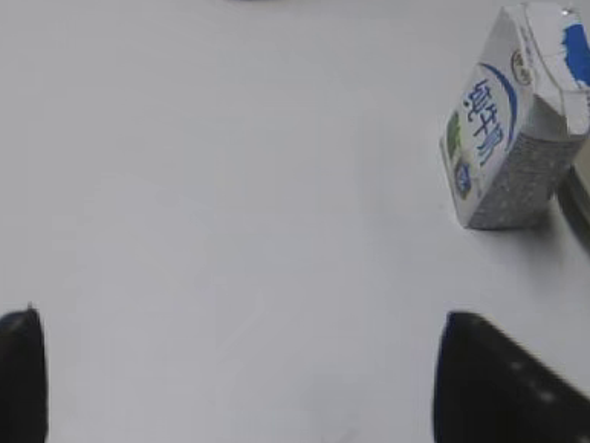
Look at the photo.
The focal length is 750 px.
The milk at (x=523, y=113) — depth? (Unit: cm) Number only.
35.4

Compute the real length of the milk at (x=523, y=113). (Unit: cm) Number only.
12.6

